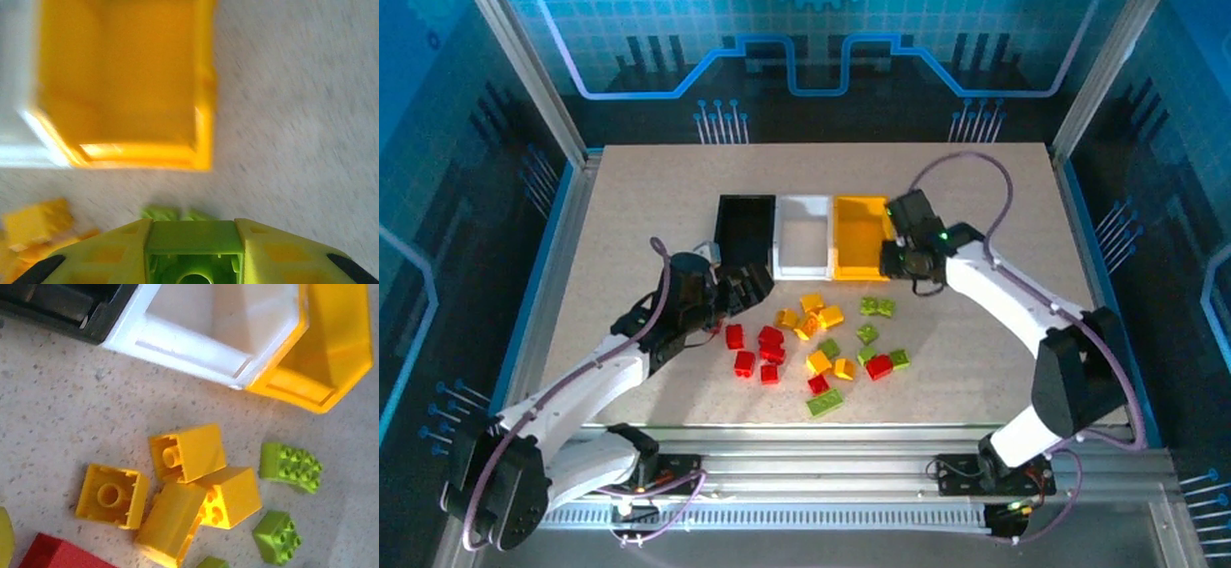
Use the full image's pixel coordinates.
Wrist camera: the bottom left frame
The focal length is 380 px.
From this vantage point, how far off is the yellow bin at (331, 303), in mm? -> 367 mm
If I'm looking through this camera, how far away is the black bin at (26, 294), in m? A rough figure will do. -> 0.18 m
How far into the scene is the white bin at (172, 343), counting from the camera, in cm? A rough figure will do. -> 23 cm
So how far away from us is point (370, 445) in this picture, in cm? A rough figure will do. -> 49 cm
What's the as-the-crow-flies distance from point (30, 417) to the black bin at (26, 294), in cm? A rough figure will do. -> 7 cm
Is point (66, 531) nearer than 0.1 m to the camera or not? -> nope
